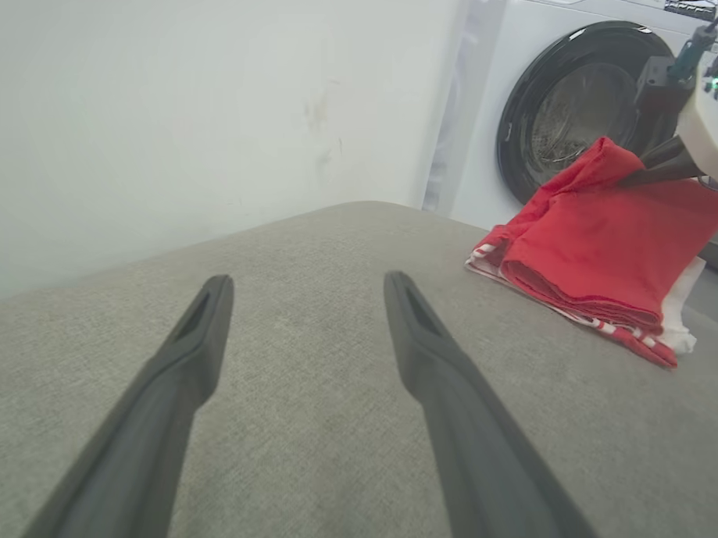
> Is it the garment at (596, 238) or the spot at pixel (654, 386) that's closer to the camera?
the spot at pixel (654, 386)
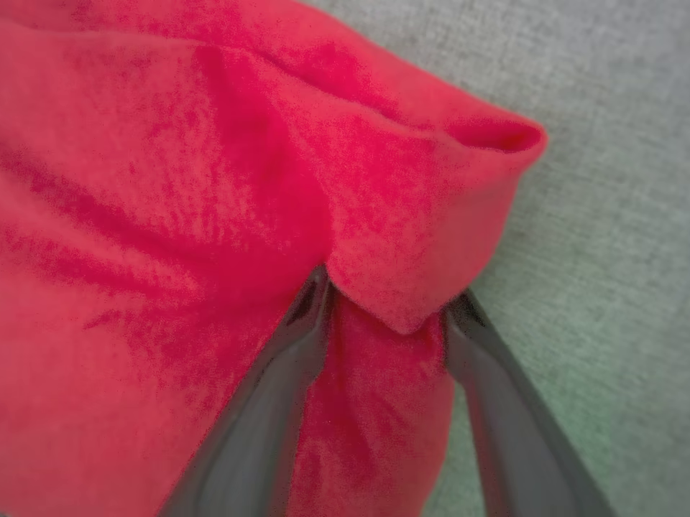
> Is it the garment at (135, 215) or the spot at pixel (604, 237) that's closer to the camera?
the spot at pixel (604, 237)
